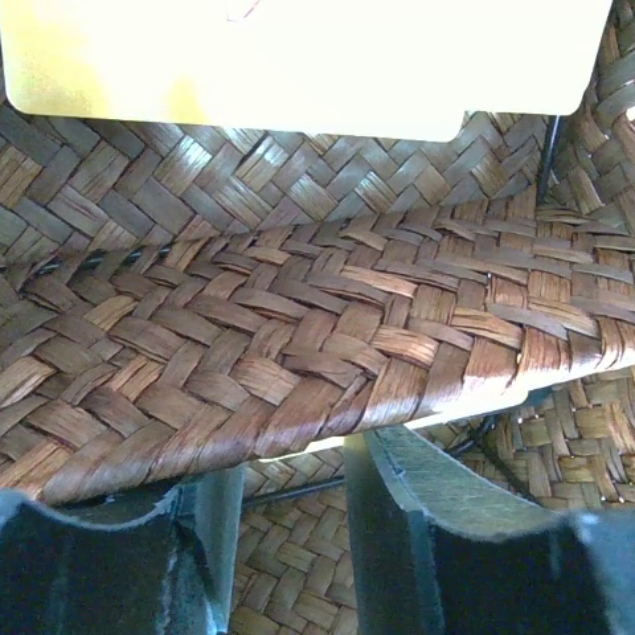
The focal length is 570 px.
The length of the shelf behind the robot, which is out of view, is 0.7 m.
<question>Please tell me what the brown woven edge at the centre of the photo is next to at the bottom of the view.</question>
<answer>The gripper's fingers</answer>
<question>Lateral shift needed to align the end effector with the spot near x=298, y=60, in millimetres? Just the number. Positive means right.</question>
<answer>+1</answer>
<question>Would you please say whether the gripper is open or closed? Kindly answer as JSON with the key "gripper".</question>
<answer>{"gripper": "open"}</answer>
<question>Please report the distance between the lens and the spot near x=298, y=60. I need it in millimetres. Just the number.</question>
<answer>108</answer>
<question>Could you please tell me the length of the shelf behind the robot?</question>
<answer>The shelf behind the robot is 0.7 m long.</answer>
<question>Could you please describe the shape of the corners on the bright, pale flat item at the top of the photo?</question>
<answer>Its lower corners are rounded.</answer>
